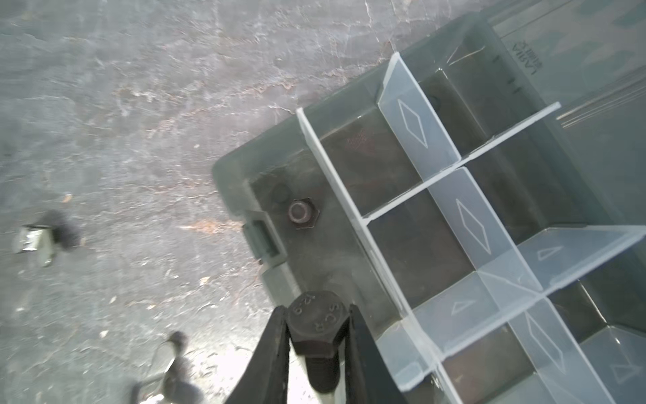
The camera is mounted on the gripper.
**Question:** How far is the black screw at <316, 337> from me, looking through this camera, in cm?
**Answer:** 7.4 centimetres.

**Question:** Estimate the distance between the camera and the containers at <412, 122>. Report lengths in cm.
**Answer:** 15.0 centimetres.

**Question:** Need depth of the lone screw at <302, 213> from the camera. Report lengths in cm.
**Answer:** 14.9 centimetres.

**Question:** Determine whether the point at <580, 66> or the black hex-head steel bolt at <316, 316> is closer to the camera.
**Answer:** The black hex-head steel bolt at <316, 316>.

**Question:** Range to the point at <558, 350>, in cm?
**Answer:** 12.4 centimetres.

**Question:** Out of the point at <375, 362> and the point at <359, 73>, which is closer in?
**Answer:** The point at <375, 362>.

